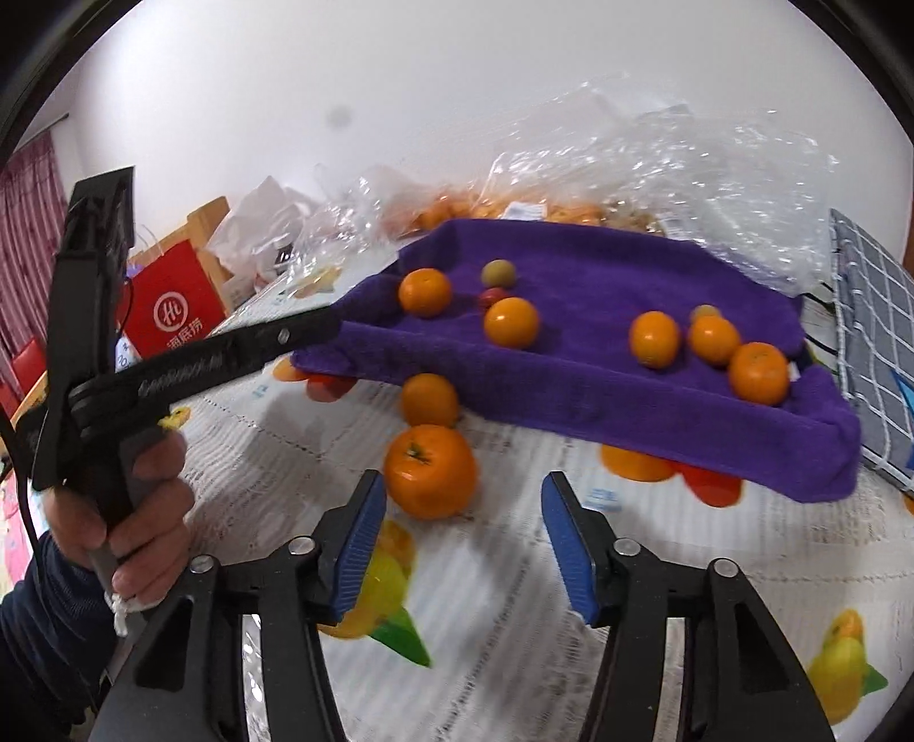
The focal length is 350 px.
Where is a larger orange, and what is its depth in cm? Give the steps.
Pixel: (429, 464)
Edge pixels: (430, 425), (430, 519)
Span in pixels = 519 - 425 = 94 px
Actual span ≈ 4.0 cm
Distance = focal length * actual span / span in pixels = 350 * 4.0 / 94 = 14.9 cm
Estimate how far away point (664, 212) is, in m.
0.283
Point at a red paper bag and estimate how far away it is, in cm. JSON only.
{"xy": [176, 307], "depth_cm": 55.7}
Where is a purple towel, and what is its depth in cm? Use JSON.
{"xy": [578, 382], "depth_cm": 15.9}
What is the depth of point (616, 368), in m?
0.200
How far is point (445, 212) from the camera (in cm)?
43.0
